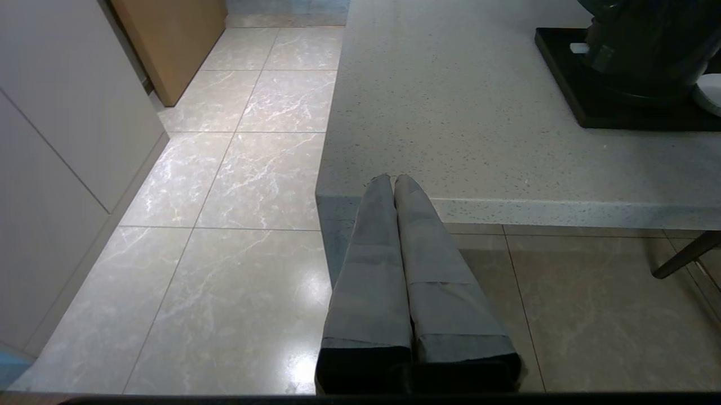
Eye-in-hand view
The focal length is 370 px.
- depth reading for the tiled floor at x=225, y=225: 1.427 meters
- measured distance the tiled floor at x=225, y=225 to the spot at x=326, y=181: 1.150 meters
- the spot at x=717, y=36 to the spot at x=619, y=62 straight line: 0.087 meters
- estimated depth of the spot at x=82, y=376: 1.079 meters
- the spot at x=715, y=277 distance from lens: 1.217 meters
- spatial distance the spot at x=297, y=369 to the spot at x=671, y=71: 1.061 meters
